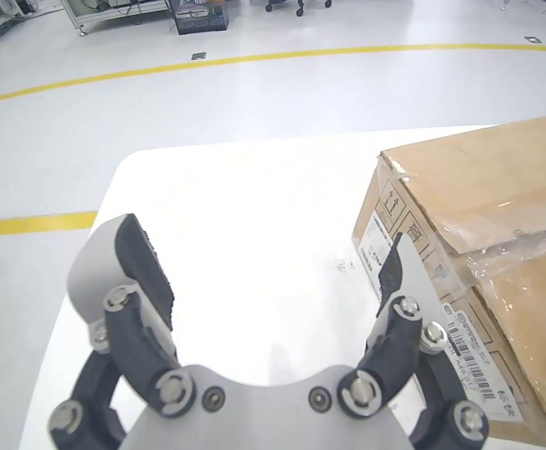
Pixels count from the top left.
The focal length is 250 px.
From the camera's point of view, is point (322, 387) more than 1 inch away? Yes.
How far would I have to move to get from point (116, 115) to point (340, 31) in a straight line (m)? 1.979 metres.
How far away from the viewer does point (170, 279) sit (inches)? 14.1 inches.
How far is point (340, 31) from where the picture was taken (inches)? 84.2 inches.
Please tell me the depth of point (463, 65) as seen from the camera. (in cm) 178.2 centimetres.
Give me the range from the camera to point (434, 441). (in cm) 6.3 centimetres.
